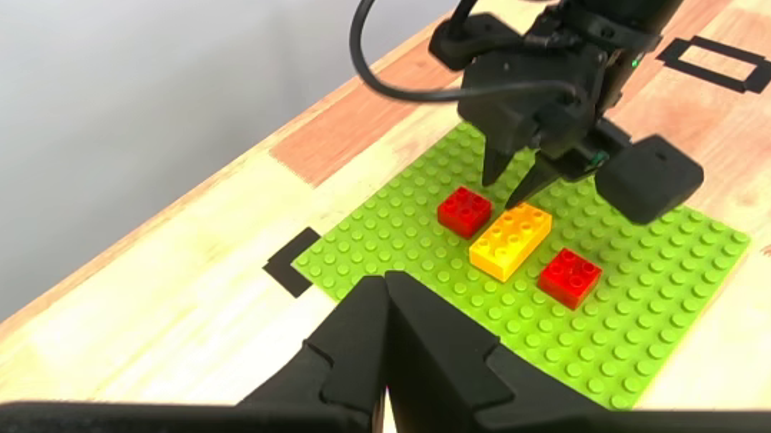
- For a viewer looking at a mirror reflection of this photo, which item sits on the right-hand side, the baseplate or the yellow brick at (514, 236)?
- the yellow brick
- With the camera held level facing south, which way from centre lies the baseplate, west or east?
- west
